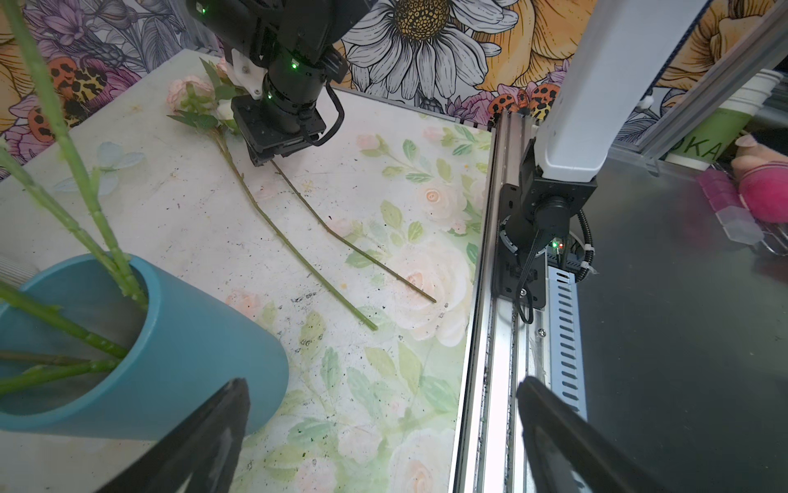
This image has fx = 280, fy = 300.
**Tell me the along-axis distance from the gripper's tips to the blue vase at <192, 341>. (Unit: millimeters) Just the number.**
45

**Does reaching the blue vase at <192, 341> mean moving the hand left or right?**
left

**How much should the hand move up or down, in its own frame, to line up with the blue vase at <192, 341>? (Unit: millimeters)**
23 down

